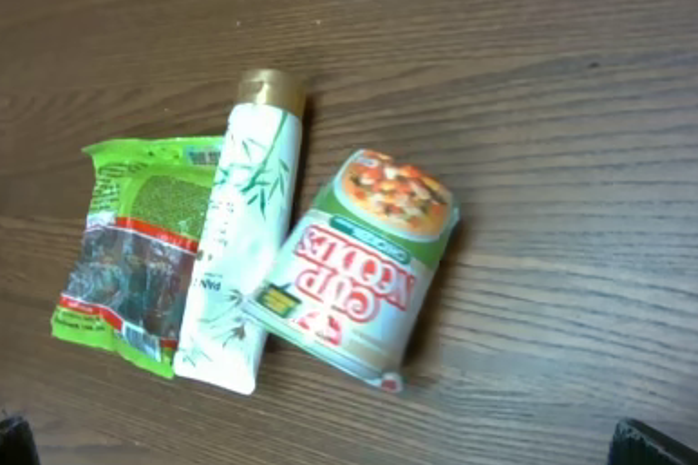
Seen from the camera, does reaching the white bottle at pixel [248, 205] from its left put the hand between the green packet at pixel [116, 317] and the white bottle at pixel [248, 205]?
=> yes
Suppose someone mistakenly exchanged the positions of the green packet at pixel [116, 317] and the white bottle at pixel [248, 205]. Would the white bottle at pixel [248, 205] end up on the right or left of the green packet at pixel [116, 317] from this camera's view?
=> left
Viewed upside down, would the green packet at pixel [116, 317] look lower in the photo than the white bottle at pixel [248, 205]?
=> no
